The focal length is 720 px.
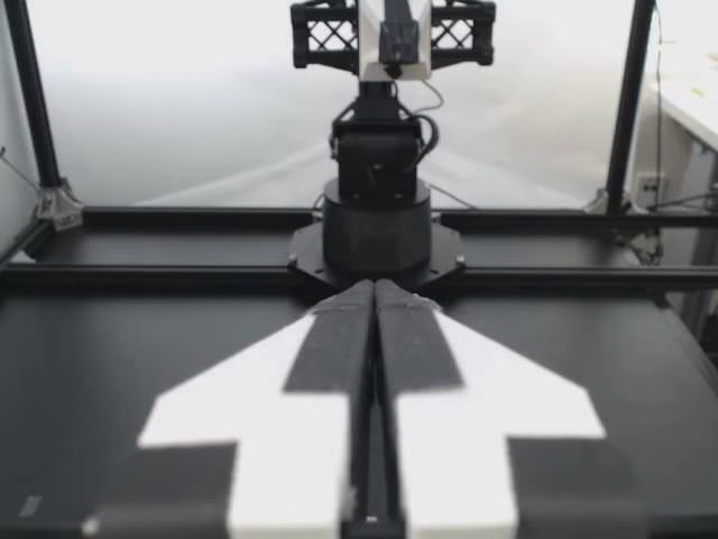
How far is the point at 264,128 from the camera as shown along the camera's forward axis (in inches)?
38.24

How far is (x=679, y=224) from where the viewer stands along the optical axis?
912mm

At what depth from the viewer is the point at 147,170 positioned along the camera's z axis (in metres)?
0.98

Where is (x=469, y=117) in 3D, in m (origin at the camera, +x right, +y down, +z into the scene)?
(0.117, -0.197, 0.952)

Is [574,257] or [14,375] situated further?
[574,257]

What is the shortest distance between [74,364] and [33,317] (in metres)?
0.11

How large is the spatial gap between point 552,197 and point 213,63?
1.598 ft

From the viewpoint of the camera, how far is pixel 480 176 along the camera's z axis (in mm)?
986

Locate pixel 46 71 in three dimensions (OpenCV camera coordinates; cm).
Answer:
(-42.5, -24.7, 90.7)

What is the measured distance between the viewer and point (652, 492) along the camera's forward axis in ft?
1.70

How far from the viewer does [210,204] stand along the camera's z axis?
100.5 centimetres

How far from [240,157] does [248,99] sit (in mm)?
83

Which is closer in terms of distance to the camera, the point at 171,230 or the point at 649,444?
the point at 649,444

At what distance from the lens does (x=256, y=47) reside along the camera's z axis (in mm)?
919

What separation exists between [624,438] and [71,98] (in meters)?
0.78

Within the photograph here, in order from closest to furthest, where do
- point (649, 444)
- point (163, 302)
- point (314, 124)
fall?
1. point (649, 444)
2. point (163, 302)
3. point (314, 124)

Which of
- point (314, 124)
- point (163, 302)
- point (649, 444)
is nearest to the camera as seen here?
point (649, 444)

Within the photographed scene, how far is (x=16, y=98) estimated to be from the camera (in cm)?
87.4

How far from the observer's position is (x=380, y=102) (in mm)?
672

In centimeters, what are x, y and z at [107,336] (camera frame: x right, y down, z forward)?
(-26.9, 6.9, 70.2)

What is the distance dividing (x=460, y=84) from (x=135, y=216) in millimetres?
456

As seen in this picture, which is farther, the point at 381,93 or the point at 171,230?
the point at 171,230

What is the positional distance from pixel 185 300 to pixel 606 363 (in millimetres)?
431
